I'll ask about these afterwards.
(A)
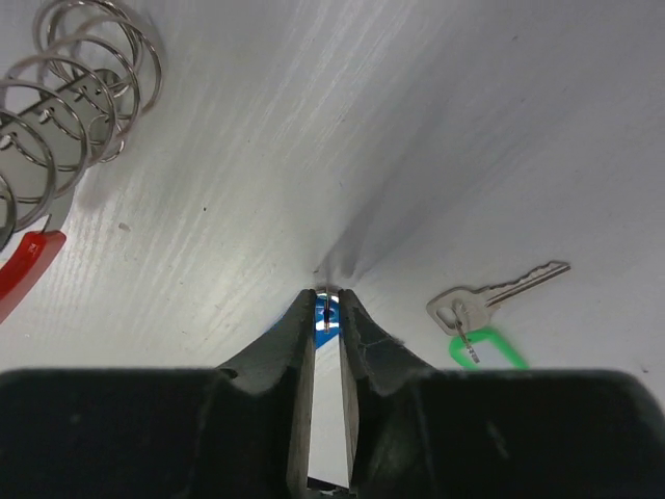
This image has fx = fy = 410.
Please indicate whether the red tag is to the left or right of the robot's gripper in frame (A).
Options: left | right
left
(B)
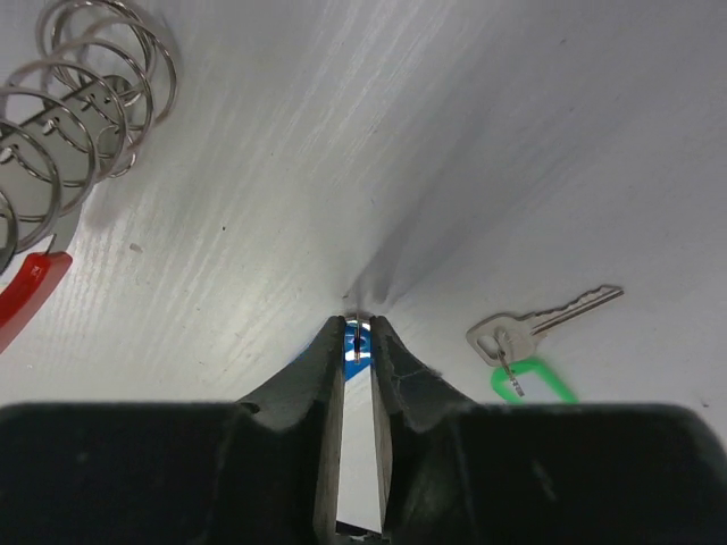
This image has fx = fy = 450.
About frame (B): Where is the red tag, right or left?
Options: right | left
left
